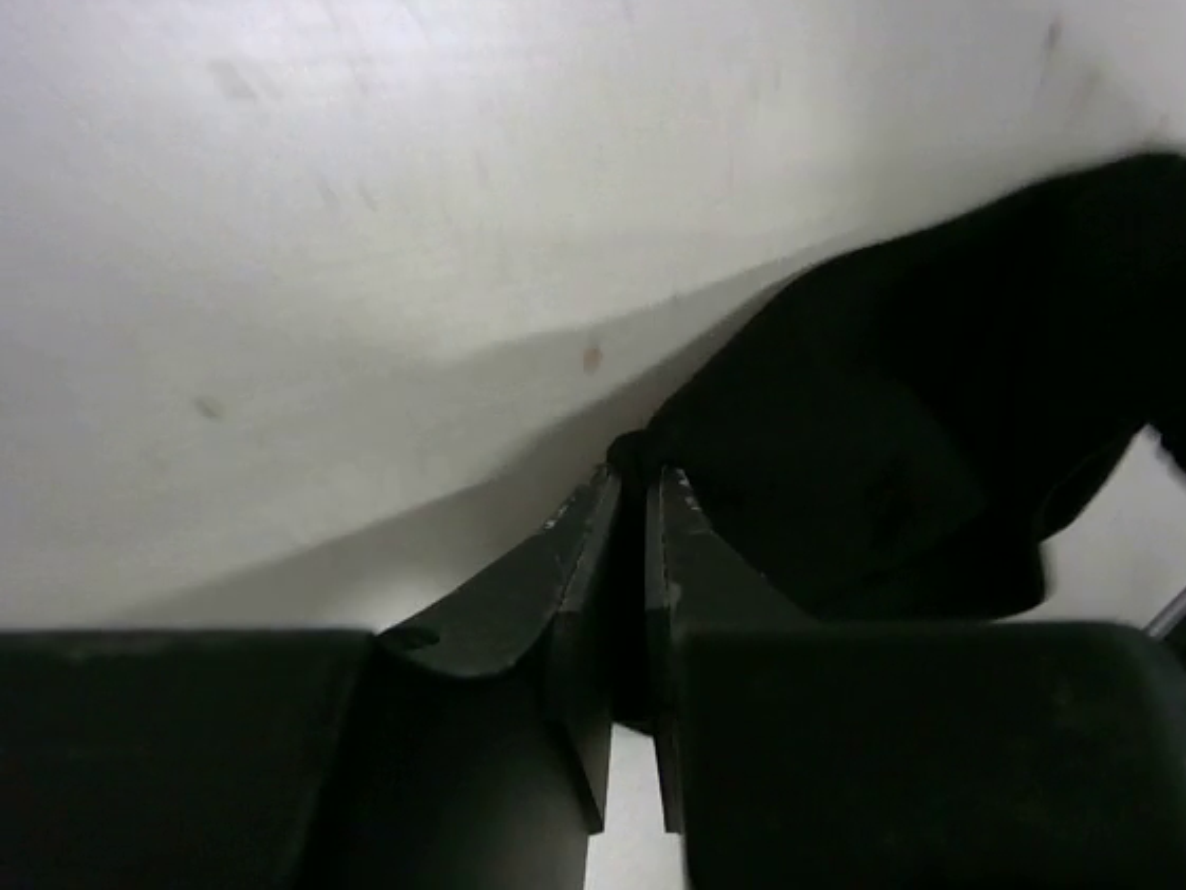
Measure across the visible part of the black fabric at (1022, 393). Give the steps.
Physical size ≈ 10.1 cm
Edges: (957, 219), (1070, 521)
Size in the image = √((1070 − 957)² + (521 − 219)²) = 322 px
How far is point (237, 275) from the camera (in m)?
0.12
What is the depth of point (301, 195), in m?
0.13
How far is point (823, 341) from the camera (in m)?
0.20
